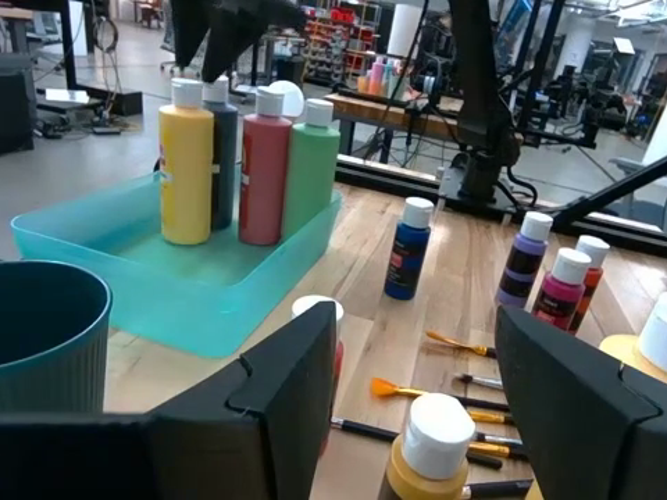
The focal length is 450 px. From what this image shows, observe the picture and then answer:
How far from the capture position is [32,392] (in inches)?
7.60

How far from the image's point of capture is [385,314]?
17.18 inches

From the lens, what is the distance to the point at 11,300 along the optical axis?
0.231 meters

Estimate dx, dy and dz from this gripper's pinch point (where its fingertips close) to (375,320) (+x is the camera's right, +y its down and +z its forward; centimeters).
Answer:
(2.0, 4.7, 31.9)

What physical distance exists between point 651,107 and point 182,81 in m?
4.186

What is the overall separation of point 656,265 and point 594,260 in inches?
13.90

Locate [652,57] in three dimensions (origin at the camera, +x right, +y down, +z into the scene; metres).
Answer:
(2.586, -1.567, 3.395)

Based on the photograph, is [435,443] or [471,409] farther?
[471,409]

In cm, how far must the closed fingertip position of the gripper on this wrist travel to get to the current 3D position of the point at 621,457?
5.5

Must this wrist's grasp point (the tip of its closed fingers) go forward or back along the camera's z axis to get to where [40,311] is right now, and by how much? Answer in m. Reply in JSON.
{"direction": "forward", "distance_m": 0.128}

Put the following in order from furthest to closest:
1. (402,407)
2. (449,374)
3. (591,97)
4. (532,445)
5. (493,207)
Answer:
(591,97)
(493,207)
(449,374)
(402,407)
(532,445)

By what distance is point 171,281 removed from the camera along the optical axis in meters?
0.318

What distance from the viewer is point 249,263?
1.622ft

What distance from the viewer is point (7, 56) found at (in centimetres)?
285.0

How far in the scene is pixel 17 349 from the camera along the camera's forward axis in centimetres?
23.9

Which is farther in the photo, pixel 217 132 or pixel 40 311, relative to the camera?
pixel 217 132

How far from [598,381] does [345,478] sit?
24.3 centimetres

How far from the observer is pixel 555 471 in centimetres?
7.4

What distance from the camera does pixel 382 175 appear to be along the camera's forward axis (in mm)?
801

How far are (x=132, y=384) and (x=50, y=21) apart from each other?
4359mm

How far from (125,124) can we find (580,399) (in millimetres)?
3941

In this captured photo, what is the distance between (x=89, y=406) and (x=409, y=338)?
0.850 feet

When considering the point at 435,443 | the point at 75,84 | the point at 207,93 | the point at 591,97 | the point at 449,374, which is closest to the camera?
the point at 435,443

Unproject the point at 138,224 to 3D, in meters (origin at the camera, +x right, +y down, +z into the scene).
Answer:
(-0.205, -0.027, 0.497)

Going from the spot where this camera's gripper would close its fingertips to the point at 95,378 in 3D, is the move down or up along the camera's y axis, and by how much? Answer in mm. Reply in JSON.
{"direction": "down", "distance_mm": 42}

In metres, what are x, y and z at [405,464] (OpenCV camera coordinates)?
(0.029, 0.088, 0.181)

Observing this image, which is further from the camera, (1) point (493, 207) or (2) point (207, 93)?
(1) point (493, 207)
